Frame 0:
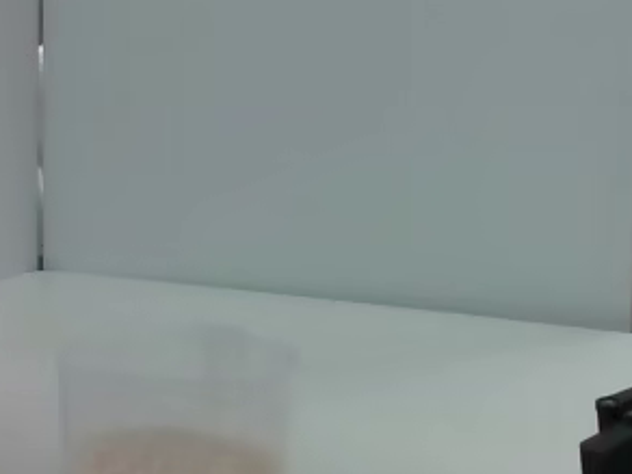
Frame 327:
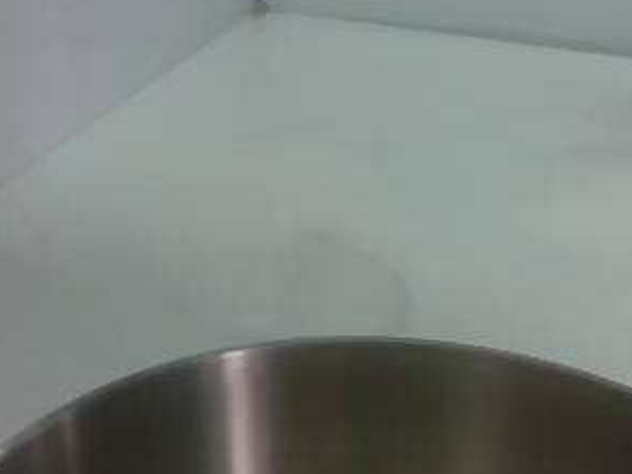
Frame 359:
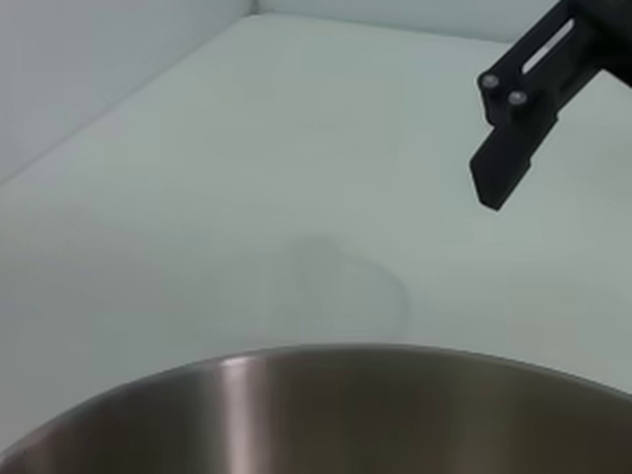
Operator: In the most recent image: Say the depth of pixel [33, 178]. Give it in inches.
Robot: 26.3 inches
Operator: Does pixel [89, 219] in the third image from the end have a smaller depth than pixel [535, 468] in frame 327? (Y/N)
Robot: N
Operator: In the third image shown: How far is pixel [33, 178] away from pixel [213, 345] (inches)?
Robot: 7.2 inches
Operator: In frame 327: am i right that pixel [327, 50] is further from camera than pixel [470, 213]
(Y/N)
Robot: Y
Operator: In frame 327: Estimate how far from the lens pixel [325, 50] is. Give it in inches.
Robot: 33.5 inches
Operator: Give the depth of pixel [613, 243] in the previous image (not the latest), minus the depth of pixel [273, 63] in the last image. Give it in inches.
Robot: -8.1 inches
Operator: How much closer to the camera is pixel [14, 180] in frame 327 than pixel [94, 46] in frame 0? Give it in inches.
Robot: 7.9 inches
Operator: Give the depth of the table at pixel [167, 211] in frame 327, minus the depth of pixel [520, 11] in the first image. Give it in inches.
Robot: -5.2 inches
